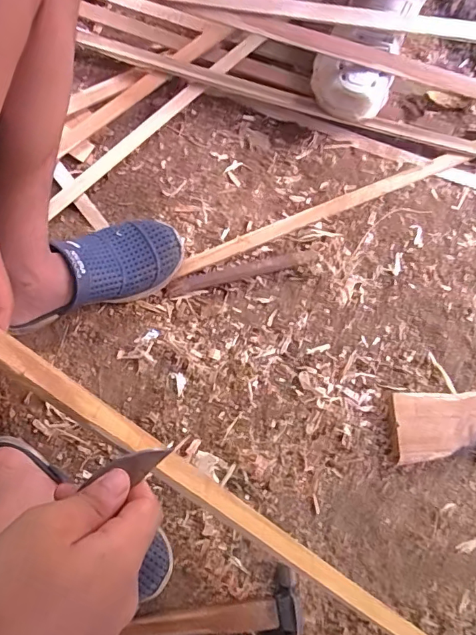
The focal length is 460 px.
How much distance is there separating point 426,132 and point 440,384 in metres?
0.372

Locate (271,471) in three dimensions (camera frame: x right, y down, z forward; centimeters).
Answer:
(3.7, 19.2, 58.1)

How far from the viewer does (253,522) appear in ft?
1.033

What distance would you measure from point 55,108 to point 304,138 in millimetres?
438

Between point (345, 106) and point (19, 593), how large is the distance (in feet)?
2.210

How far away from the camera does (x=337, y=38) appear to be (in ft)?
2.038

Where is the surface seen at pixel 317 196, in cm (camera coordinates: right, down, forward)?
(10.7, -17.5, 67.7)

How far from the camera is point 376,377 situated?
0.630 m

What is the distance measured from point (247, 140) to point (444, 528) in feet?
1.935

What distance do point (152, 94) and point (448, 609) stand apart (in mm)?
789

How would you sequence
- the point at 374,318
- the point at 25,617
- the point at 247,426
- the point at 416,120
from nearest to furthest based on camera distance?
the point at 25,617 < the point at 247,426 < the point at 374,318 < the point at 416,120

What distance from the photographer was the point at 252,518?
0.317 m

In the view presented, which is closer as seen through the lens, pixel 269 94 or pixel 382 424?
pixel 382 424

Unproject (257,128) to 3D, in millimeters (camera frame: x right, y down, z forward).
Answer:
(22, -287, 703)

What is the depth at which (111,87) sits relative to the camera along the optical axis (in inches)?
26.00

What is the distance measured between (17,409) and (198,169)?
416 mm

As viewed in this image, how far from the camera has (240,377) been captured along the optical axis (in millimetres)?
606

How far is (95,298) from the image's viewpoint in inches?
21.68

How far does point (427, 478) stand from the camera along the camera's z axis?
2.030 ft

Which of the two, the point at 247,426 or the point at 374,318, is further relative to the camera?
the point at 374,318

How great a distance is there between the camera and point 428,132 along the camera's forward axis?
726 mm

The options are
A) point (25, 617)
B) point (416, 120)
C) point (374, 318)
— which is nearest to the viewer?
point (25, 617)

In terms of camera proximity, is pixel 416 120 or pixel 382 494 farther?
pixel 416 120
